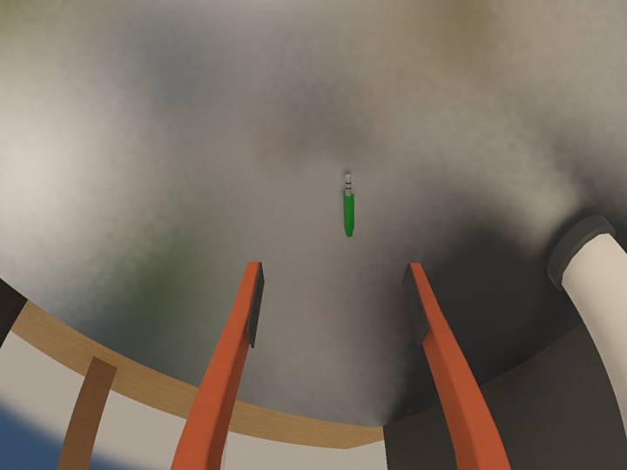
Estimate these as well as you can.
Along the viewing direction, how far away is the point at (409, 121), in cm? 14.7 cm
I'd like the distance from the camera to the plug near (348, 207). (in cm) 17.5 cm
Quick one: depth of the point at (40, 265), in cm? 22.0 cm
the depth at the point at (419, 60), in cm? 12.5 cm
